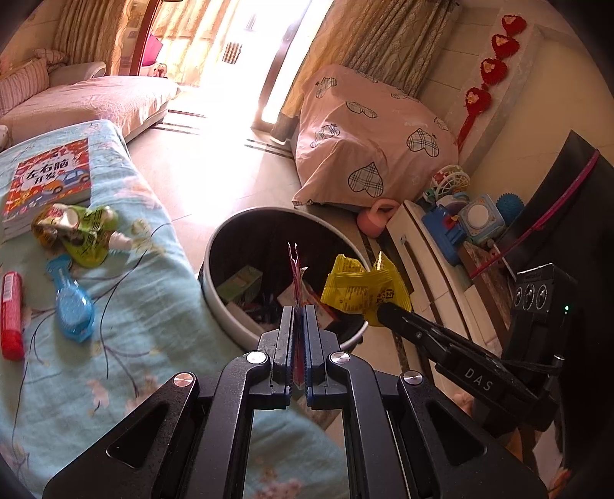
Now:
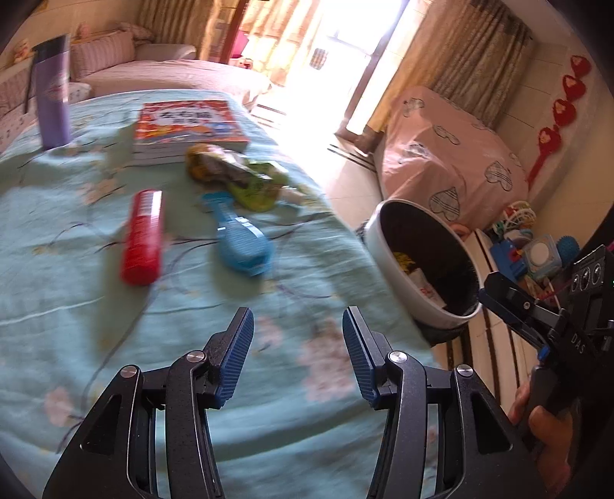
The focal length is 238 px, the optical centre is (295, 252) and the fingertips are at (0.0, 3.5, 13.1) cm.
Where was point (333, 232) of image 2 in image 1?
[157, 275]
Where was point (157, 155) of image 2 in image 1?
[20, 226]
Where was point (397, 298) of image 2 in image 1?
[227, 342]
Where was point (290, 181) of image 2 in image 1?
[123, 223]
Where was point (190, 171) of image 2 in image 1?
[39, 239]
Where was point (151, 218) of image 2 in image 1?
[9, 302]
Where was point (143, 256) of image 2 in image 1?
[7, 340]
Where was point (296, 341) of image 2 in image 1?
[121, 400]
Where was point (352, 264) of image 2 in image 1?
[173, 311]
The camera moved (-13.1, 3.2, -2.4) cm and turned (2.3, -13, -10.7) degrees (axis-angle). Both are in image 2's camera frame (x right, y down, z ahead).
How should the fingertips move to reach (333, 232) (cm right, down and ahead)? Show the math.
Same point in image 1: (157, 275)
Lens distortion: too large to triangulate
Depth ≈ 25.5 cm
Right of the camera = (x - centre x) * depth / focal length = (333 - 295) * 25.5 / 238 = 4.1 cm
Down from the camera = (y - centre y) * depth / focal length = (232 - 252) * 25.5 / 238 = -2.1 cm
Offset = (right, down, depth) - fingertips = (4.1, -2.1, 25.5) - (0.0, 3.5, 13.1) = (4.1, -5.6, 12.4) cm
Would closing now pinch that exact spot? no
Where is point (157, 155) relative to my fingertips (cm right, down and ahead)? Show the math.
Same point in image 1: (20, 226)
Lens distortion: too large to triangulate
Depth ≈ 23.8 cm
Right of the camera ≈ -17.0 cm
Down from the camera ≈ -12.0 cm
Offset = (right, down, depth) - fingertips = (-17.0, -12.0, 23.8) - (0.0, 3.5, 13.1) = (-17.0, -15.5, 10.7) cm
Would closing now pinch that exact spot? no
